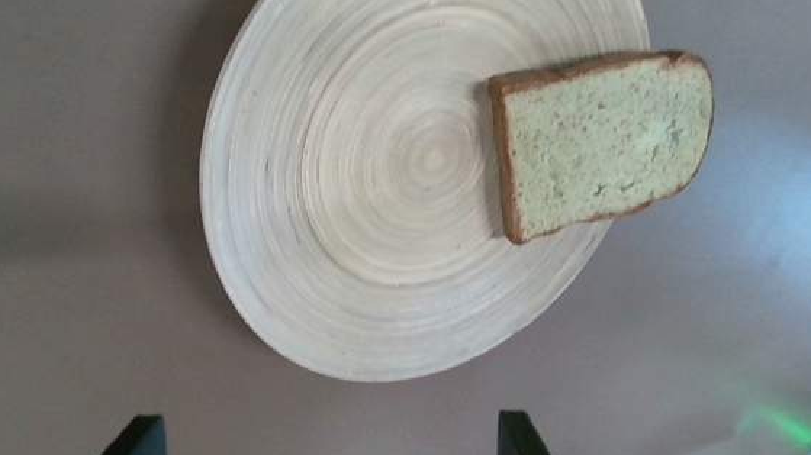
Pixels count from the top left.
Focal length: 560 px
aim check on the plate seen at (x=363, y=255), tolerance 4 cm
yes
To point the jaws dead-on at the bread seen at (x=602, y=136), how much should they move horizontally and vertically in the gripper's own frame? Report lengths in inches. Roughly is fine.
right by 6 in, up by 4 in
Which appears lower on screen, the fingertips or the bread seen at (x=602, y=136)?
the fingertips
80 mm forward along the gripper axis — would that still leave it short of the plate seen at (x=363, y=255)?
yes
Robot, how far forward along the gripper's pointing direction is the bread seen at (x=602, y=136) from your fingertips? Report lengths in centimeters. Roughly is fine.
20 cm
